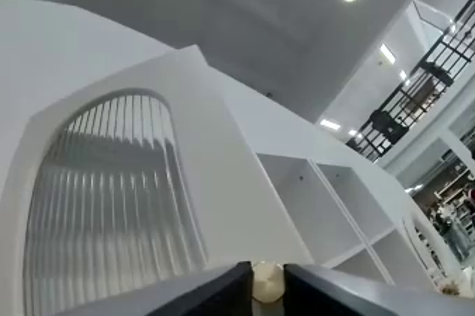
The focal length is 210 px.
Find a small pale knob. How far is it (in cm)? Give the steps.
Location: (269, 282)
Edges: (268, 261), (268, 304)
Size in the image = 304 - 261 = 43 px
Real size ≈ 1.8 cm
Distance from the camera = focal length · real size / size in the image = 210 · 1.8 / 43 = 8.8 cm
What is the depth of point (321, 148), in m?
1.638
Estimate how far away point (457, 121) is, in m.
3.209
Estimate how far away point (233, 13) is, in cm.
378.5
